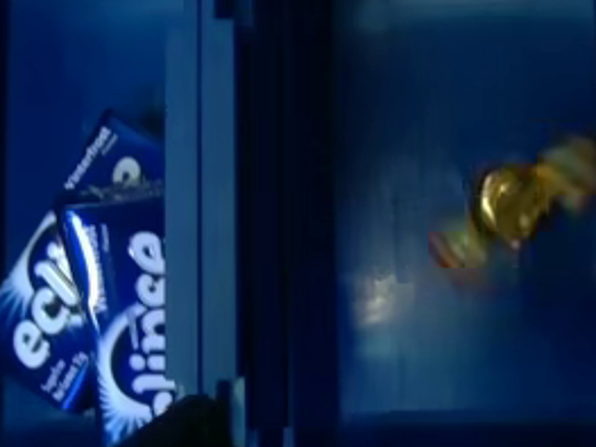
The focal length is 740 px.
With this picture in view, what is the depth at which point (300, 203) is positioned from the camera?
19.0 cm

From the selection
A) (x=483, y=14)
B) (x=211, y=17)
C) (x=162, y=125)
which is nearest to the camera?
(x=211, y=17)

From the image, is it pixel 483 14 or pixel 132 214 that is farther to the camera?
pixel 483 14

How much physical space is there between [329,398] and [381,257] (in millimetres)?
42

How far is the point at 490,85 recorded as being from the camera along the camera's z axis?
0.21 meters

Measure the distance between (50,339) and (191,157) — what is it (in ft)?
0.30

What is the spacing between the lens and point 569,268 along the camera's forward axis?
208mm

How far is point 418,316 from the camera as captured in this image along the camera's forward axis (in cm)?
21.8

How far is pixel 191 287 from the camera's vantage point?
150 millimetres

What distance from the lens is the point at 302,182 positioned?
19.2 centimetres

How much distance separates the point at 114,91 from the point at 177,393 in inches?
4.81

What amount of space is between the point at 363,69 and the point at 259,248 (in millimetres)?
84

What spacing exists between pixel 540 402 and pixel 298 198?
0.09m

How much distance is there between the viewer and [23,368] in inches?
8.81

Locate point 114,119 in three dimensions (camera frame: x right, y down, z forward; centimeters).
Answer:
(-4.9, -2.9, 21.6)

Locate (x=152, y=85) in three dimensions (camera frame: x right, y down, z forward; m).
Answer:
(-0.043, -0.042, 0.238)

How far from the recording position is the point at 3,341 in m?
0.23

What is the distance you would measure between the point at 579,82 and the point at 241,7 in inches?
4.18

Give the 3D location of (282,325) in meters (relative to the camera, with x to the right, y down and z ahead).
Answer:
(-0.003, 0.023, 0.174)

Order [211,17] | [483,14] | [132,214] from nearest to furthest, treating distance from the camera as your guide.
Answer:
[211,17], [132,214], [483,14]

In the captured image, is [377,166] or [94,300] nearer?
[94,300]

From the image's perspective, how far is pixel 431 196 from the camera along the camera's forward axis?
0.22 metres

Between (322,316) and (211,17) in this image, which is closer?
(211,17)
